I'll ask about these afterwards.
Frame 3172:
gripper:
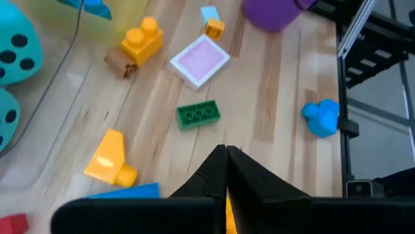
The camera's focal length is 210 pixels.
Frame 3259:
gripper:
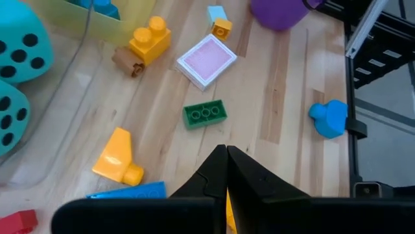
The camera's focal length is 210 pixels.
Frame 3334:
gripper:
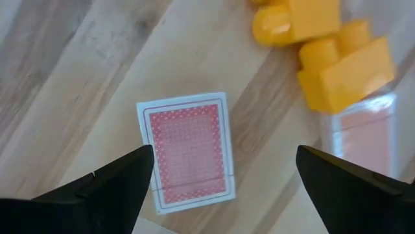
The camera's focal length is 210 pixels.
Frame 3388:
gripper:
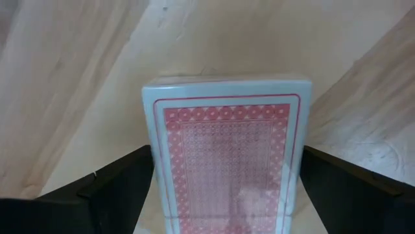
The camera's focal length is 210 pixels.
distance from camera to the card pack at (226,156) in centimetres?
9.3 centimeters.

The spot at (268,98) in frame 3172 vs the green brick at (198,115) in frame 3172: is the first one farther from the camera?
Yes.

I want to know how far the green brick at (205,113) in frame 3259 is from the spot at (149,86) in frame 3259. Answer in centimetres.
10.2 centimeters.

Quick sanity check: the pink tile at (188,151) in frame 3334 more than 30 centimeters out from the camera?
No.

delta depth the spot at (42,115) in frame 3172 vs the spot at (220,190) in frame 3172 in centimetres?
22.6 centimeters.

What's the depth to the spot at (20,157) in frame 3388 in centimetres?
11.5 centimeters.

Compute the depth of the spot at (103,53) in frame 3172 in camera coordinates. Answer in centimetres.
34.3 centimeters.

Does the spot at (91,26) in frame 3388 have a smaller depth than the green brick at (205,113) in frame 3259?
Yes.

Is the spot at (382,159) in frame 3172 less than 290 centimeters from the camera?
Yes.

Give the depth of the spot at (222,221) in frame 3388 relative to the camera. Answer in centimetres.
10.7 centimeters.

